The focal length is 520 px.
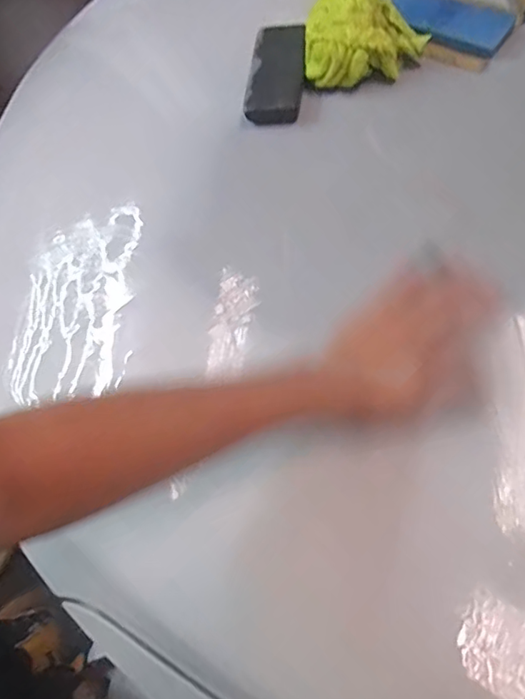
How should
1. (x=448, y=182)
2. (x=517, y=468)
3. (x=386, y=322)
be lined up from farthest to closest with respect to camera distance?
1. (x=448, y=182)
2. (x=386, y=322)
3. (x=517, y=468)

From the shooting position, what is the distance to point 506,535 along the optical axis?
1.348ft

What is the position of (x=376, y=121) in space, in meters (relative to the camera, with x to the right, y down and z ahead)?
(0.123, -0.248, 0.562)

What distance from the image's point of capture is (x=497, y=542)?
16.28 inches

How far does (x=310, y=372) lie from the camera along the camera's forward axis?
39.2 centimetres

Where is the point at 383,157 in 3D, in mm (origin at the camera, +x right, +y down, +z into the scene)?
(129, -204, 552)

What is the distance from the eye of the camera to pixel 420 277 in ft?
1.538

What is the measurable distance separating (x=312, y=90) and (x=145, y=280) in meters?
0.283

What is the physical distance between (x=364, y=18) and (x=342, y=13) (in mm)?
24

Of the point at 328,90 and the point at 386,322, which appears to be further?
the point at 328,90

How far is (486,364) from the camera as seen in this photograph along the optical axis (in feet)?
1.444

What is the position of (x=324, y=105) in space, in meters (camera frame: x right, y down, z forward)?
(0.069, -0.273, 0.579)

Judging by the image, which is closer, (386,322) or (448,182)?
(386,322)

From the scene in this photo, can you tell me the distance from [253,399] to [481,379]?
0.658 ft

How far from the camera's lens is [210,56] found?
97.7 centimetres

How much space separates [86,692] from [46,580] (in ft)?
0.663

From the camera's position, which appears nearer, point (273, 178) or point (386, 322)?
point (386, 322)

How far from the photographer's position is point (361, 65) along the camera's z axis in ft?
1.809

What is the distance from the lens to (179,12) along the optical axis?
902 millimetres

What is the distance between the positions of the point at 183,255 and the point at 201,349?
0.101m

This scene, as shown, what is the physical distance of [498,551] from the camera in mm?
412

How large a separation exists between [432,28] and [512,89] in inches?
4.33

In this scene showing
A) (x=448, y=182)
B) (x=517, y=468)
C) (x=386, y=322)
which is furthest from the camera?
(x=448, y=182)
